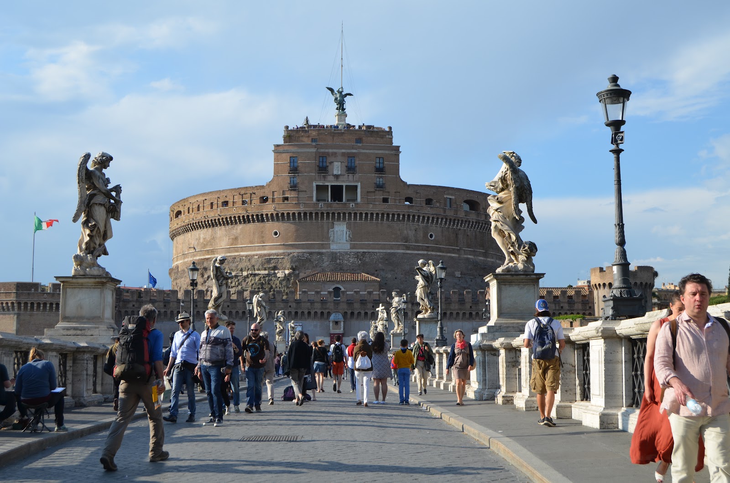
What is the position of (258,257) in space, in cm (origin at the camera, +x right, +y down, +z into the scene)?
(-959, 146, 7700)

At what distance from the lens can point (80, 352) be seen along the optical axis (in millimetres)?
11695

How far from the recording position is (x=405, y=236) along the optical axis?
76938 mm

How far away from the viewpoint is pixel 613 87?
35.3 feet

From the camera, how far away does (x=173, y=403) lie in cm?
1062

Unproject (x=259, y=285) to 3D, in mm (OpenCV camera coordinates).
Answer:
(-9330, 3946, 75562)

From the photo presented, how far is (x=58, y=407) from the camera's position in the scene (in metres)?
8.65

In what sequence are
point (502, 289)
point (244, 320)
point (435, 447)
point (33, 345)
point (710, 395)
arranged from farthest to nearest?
1. point (244, 320)
2. point (502, 289)
3. point (33, 345)
4. point (435, 447)
5. point (710, 395)

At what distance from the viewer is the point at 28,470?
656cm

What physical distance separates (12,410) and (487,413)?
569 centimetres

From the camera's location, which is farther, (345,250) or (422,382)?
(345,250)

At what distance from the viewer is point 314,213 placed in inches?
2968

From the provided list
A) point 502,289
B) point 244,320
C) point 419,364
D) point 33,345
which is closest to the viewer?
point 33,345

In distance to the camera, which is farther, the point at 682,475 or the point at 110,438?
the point at 110,438

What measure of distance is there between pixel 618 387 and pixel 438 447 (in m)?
1.78

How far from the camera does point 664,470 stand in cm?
489

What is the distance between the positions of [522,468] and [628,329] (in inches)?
63.6

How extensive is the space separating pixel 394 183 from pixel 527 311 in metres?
65.2

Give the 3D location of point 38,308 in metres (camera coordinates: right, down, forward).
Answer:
(-26.36, 5.39, 68.69)

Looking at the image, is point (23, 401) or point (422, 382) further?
point (422, 382)

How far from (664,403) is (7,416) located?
20.6 feet

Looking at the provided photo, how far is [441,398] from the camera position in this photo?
50.4 feet

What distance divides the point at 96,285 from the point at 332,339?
5656 centimetres
